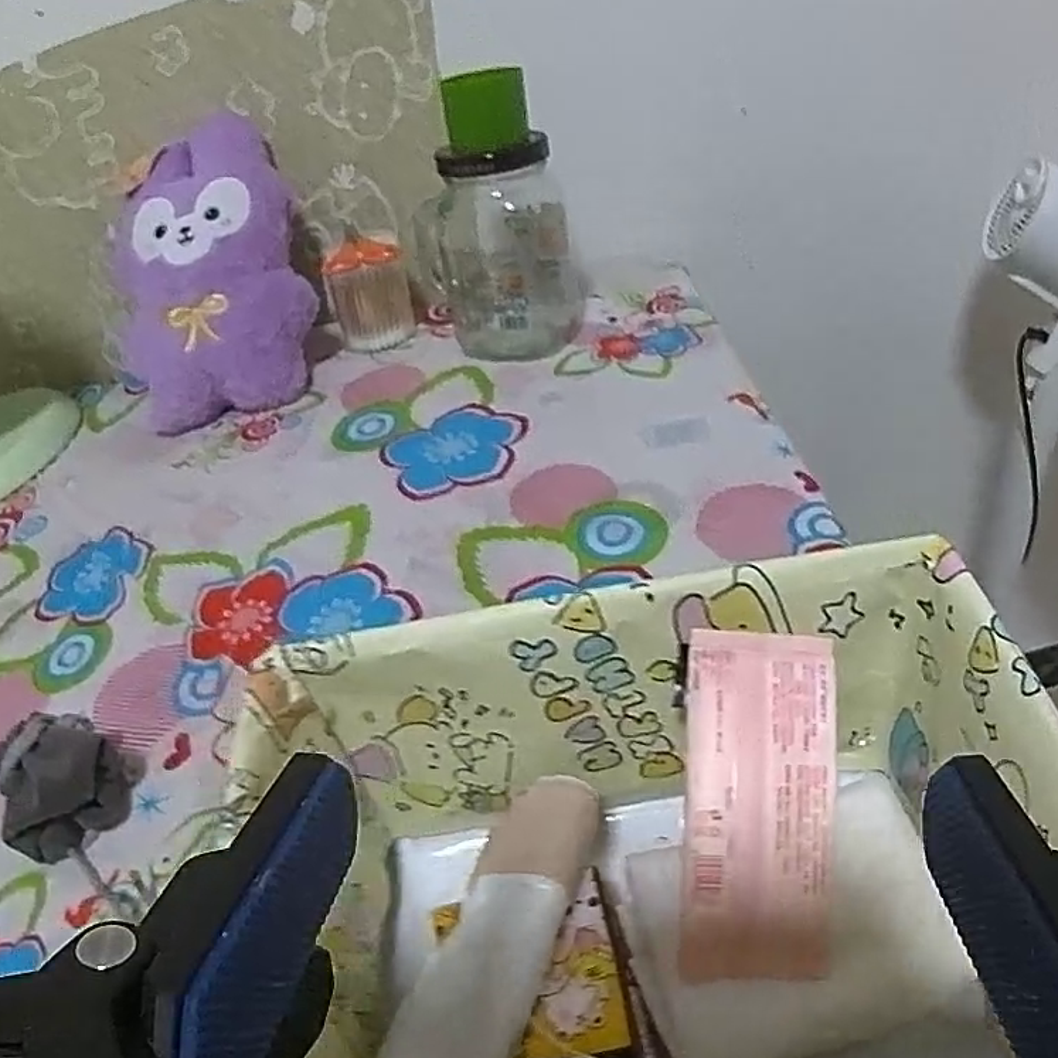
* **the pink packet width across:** 4 cm
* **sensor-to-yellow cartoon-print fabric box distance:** 24 cm
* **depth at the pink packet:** 23 cm
